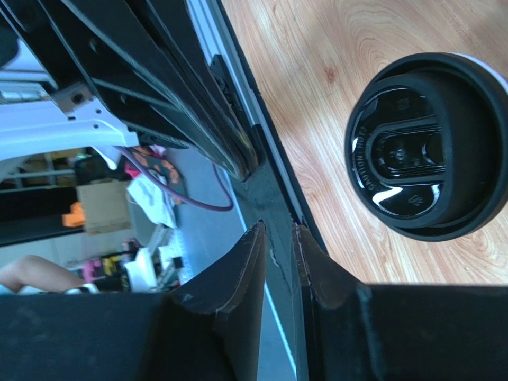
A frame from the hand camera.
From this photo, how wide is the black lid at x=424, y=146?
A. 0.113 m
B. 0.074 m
B
